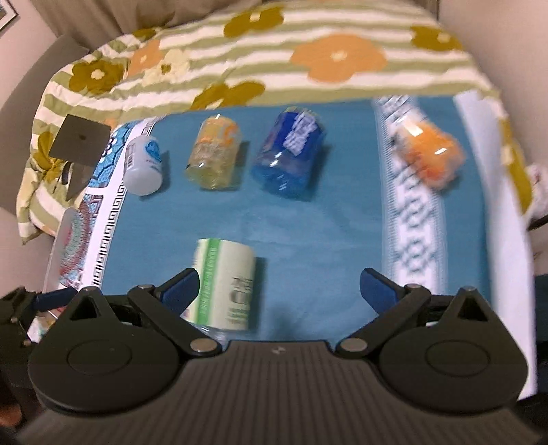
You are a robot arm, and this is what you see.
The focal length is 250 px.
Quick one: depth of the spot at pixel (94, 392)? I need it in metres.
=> 0.033 metres.
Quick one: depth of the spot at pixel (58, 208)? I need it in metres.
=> 0.715 metres.
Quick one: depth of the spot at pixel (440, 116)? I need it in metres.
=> 0.305 metres.
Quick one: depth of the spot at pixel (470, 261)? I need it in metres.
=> 0.224 metres.
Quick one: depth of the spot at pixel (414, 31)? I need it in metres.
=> 0.642 metres.
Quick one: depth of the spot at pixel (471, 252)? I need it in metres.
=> 0.227 metres.
